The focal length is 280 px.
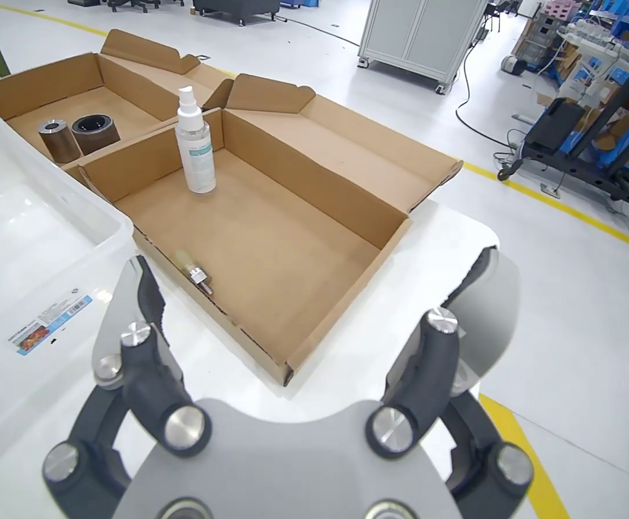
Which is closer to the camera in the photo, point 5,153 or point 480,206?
point 5,153

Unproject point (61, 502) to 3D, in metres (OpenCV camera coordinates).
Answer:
(-0.054, 0.053, 0.055)

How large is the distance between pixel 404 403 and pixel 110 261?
0.241 metres

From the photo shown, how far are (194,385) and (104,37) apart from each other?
3383 mm

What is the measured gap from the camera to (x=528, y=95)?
110.90 inches

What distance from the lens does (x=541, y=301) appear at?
1167mm

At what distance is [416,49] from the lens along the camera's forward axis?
7.382ft

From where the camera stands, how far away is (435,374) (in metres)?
0.075

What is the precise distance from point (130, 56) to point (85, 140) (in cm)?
34.3

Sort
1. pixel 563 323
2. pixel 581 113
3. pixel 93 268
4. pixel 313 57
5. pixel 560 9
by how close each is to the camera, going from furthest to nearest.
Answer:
pixel 560 9 → pixel 313 57 → pixel 581 113 → pixel 563 323 → pixel 93 268

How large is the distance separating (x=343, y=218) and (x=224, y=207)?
164 millimetres

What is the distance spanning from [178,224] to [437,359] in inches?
13.57

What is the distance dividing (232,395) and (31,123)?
569 millimetres

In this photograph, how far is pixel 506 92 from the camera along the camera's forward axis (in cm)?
274.0

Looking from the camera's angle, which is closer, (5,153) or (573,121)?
(5,153)

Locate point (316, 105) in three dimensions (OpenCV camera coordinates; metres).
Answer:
(0.003, -0.320, 0.550)

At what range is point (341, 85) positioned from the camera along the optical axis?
2.199 m

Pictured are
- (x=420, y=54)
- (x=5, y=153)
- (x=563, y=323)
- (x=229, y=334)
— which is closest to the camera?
(x=229, y=334)

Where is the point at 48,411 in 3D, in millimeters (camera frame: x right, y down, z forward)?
(-223, 129, 216)

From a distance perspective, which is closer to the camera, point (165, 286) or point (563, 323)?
point (165, 286)

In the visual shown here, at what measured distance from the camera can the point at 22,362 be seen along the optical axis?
7.65 inches

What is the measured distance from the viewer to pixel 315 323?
0.299m

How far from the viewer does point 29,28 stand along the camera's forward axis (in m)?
2.148
